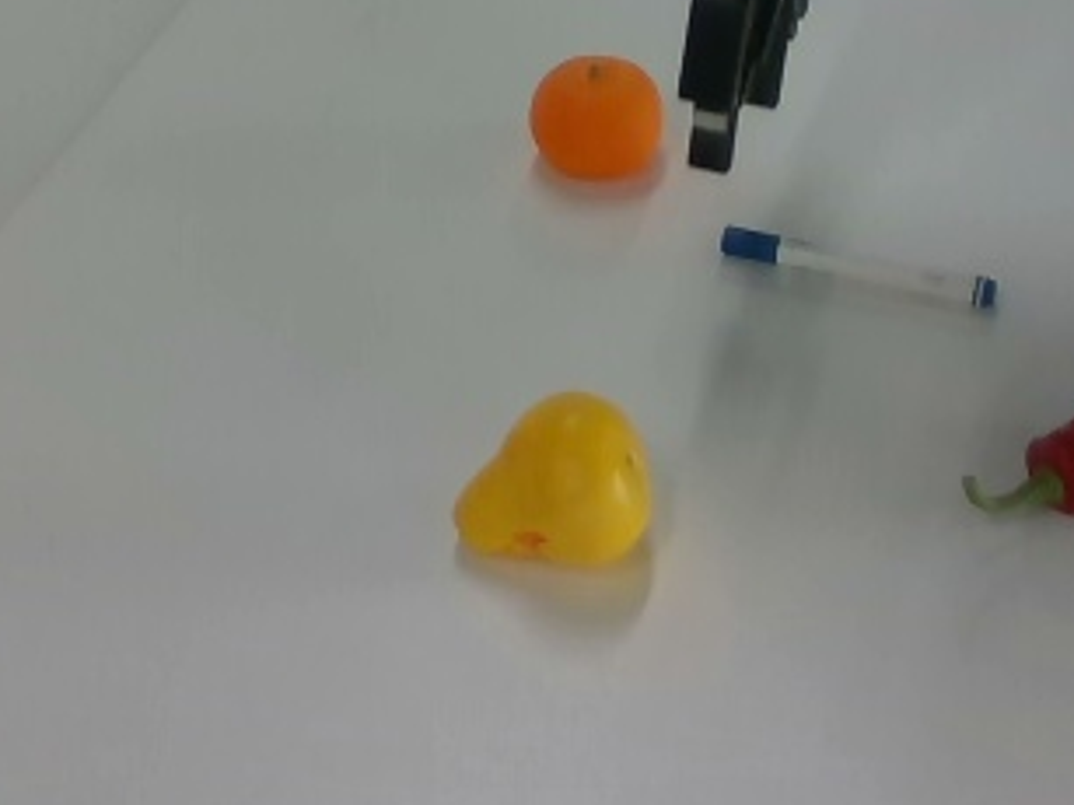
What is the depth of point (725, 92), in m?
1.01
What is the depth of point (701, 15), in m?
1.00
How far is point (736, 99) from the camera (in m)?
1.03
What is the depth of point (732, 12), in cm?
99.5
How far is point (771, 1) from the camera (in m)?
1.03
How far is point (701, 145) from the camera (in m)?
1.04
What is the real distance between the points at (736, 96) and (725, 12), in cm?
4.9
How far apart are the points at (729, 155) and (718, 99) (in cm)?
4.5
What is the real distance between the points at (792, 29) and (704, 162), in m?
0.11
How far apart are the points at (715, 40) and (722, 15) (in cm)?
1.3
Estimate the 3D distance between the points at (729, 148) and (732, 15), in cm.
7.9
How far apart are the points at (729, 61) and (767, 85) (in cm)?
12.9
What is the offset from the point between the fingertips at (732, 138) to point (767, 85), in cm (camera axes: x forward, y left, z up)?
2.9, -2.3, 2.8
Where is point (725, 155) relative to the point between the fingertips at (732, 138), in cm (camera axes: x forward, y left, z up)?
-4.9, 1.1, -0.9
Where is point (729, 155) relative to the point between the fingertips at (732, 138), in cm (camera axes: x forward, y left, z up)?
-5.0, 1.0, -0.9
